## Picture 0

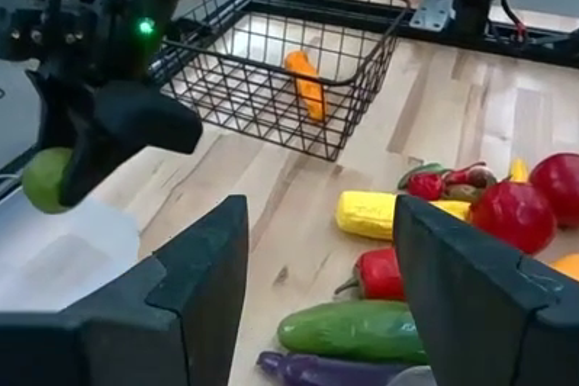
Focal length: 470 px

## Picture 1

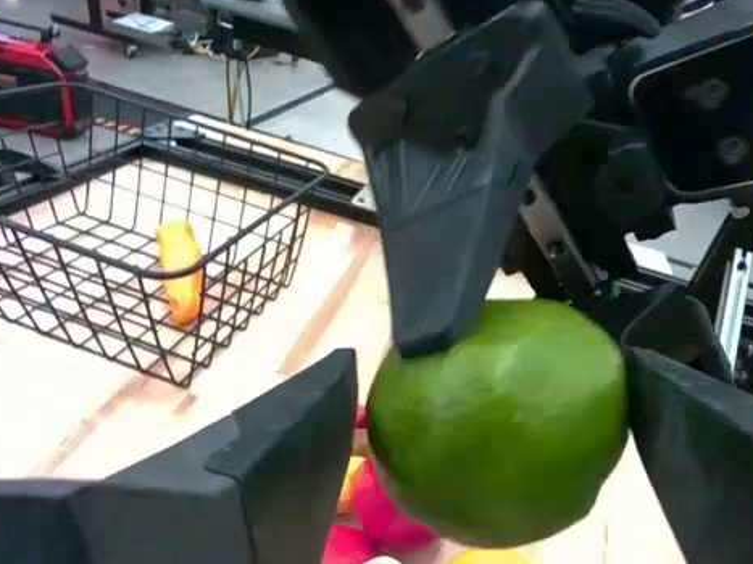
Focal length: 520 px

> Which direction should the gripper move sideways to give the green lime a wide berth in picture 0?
Right.
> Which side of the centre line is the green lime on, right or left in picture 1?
Right.
